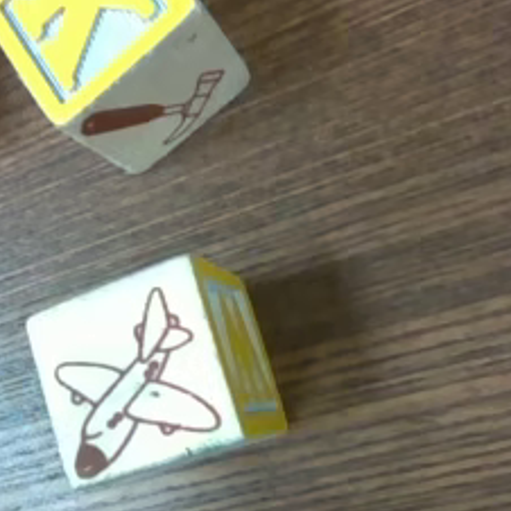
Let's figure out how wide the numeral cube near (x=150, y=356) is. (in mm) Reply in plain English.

The numeral cube near (x=150, y=356) measures 39 millimetres across.

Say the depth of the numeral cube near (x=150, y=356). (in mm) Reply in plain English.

The z-distance from the camera to the numeral cube near (x=150, y=356) is 113 millimetres.

